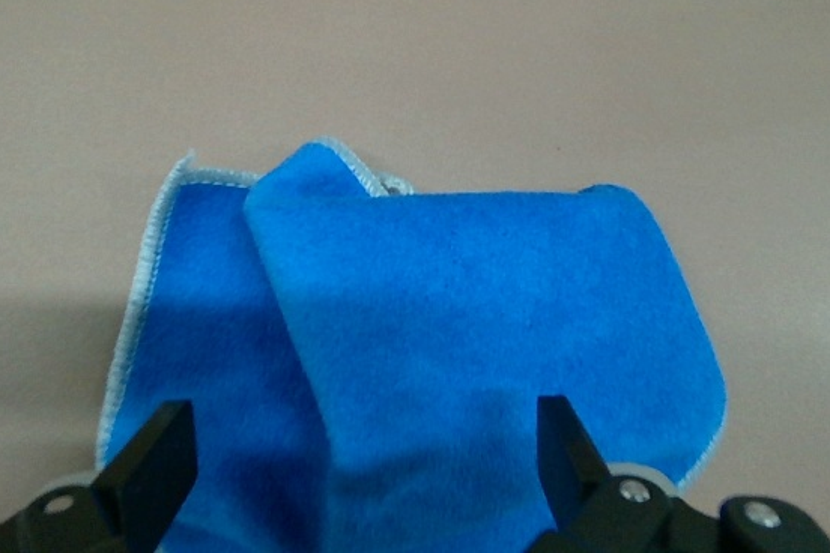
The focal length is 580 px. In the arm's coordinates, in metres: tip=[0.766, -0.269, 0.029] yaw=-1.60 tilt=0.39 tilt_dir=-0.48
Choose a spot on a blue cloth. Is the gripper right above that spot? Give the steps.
Blue cloth: at (364, 341)
Spot straight below the gripper: (368, 406)
Offset right in the image ≈ -0.003 m
Offset up in the image ≈ 0.018 m
Image right, in the arm's axes = (cos(yaw), sin(yaw)) = (cos(-1.60), sin(-1.60)) = (-0.029, -1.000)
Image up, in the arm's axes = (-sin(yaw), cos(yaw)) = (1.000, -0.029)
Move = offset right × image right + offset up × image up = -0.003 × (-0.029, -1.000) + 0.018 × (1.000, -0.029) = (0.018, 0.002) m
New position = tip + move = (0.766, -0.269) + (0.018, 0.002) = (0.784, -0.267) m
Length of the move = √(0.018² + 0.002²) = 0.018 m
Lined up (within 0.02 m)? 0.018 < 0.02, so yes
